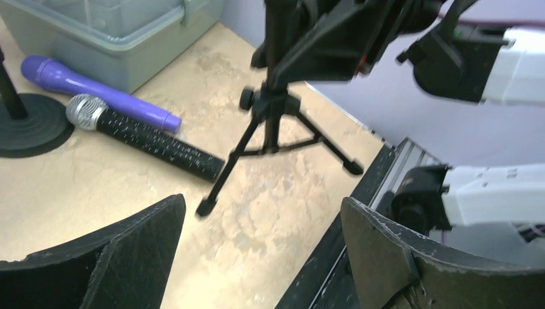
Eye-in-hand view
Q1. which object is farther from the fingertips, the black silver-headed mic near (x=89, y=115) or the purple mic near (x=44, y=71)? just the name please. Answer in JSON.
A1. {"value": "purple mic"}

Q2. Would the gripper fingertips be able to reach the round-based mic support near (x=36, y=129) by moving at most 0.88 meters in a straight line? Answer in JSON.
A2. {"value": true}

